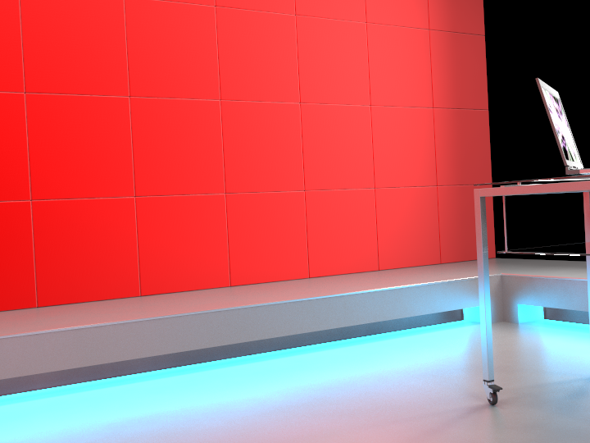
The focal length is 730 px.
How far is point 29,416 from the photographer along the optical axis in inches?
95.0

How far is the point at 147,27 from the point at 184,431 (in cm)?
225

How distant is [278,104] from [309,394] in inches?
78.5

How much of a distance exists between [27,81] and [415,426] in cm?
239

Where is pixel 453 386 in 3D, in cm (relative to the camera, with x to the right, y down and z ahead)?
(55, 57, 252)

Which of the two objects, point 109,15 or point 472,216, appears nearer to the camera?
point 109,15

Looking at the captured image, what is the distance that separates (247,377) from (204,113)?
5.18ft

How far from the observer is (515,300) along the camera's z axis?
376 centimetres

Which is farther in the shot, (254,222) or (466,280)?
(254,222)

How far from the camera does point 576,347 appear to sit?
308cm

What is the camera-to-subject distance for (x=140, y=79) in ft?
12.0

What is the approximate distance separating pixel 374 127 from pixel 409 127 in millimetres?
275

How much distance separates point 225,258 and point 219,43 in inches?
45.1

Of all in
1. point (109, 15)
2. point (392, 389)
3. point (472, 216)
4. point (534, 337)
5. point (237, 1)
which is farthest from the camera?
point (472, 216)

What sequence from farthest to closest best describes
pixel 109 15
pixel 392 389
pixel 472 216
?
pixel 472 216 > pixel 109 15 > pixel 392 389

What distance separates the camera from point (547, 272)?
149 inches

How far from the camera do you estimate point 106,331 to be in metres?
2.74

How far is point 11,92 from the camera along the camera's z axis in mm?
3337

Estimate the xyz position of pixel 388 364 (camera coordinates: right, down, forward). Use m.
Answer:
(0.38, 0.58, 2.93)

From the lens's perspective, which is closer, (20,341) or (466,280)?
(20,341)

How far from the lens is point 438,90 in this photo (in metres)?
4.68

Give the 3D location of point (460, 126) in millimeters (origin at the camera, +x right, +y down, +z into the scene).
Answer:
(1083, -621, 4774)

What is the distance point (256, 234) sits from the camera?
157 inches
